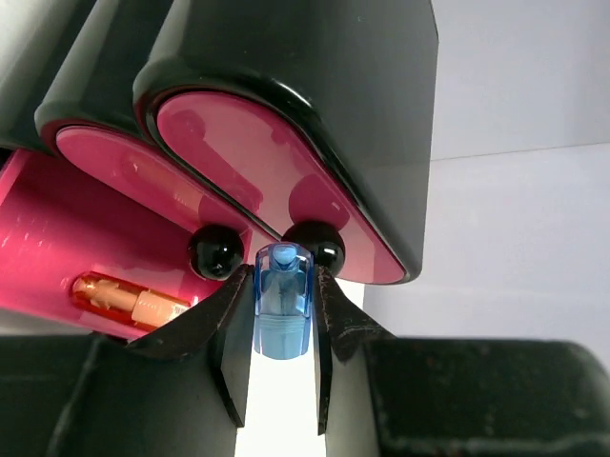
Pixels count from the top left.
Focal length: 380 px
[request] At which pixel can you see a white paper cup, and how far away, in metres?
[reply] not in this picture
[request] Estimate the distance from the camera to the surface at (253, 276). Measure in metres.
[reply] 0.132 m
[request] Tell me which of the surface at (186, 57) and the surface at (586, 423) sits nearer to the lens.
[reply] the surface at (586, 423)
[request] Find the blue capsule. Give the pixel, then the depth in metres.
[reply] (281, 296), 0.131 m
